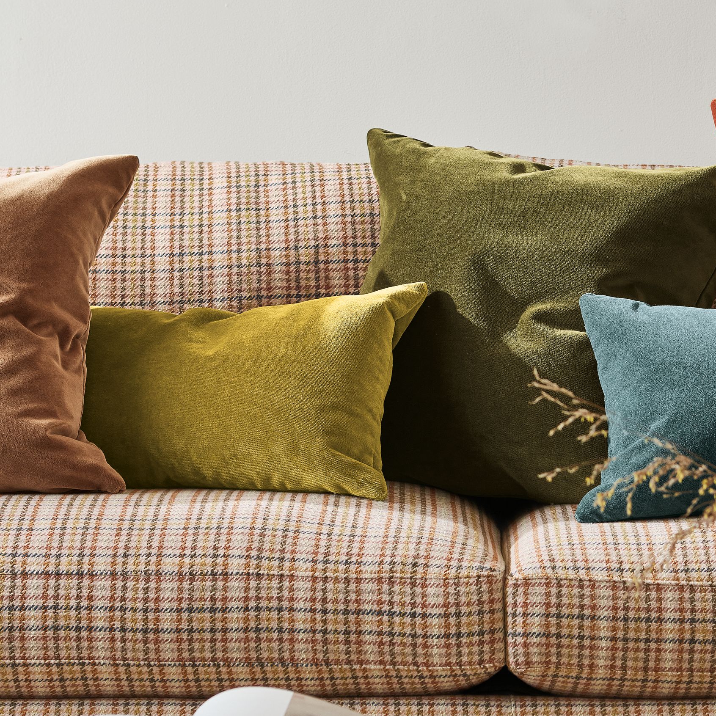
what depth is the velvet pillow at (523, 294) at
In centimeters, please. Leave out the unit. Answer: 232.0
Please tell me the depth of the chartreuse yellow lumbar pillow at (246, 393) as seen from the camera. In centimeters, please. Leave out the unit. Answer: 221.2
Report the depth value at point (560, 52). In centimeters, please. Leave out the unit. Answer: 290.3
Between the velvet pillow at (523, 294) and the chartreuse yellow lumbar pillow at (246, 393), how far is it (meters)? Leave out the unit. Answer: 0.386
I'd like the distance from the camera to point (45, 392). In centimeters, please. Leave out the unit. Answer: 216.6
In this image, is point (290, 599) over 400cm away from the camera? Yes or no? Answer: No
